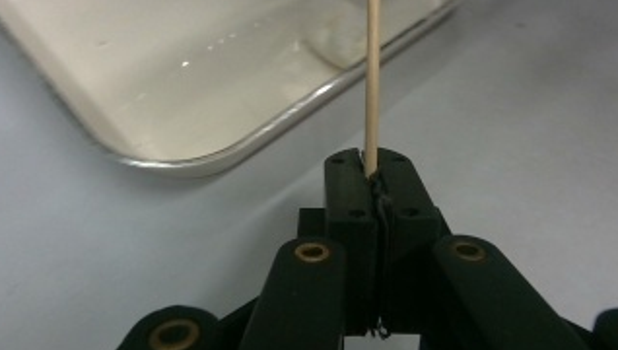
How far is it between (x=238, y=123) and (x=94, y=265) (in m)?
0.058

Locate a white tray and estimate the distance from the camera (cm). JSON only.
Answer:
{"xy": [206, 160], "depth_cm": 11.1}

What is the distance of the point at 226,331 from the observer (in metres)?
0.061

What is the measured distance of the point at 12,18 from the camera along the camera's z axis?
0.150m

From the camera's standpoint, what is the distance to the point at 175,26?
15.6 cm

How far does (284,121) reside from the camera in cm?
12.3

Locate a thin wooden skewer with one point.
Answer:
[374,45]

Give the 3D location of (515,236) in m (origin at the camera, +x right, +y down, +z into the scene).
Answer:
(0.060, 0.018, 0.120)

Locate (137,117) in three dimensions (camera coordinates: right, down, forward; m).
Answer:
(-0.055, -0.018, 0.135)

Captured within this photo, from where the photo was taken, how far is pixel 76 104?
129mm

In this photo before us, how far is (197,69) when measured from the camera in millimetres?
146

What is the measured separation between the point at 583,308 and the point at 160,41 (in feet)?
0.519

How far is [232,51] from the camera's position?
0.151 metres

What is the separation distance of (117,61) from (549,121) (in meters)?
0.151

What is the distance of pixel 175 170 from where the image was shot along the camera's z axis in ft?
0.368

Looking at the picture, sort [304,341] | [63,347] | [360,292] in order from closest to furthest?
[304,341]
[360,292]
[63,347]

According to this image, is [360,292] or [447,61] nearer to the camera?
[360,292]

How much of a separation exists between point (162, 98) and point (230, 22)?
1.62 inches

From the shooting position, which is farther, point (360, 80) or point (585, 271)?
point (360, 80)
